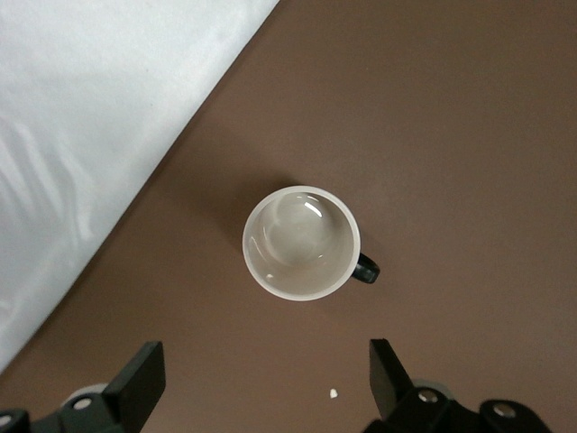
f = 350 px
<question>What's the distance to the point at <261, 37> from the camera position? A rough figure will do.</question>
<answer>335 mm</answer>
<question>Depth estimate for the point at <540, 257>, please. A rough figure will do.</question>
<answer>359 mm</answer>
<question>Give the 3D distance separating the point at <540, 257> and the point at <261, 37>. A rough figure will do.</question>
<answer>360 mm</answer>
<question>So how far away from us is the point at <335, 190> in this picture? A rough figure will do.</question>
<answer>354 mm</answer>
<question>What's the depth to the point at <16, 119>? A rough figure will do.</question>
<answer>348 mm</answer>
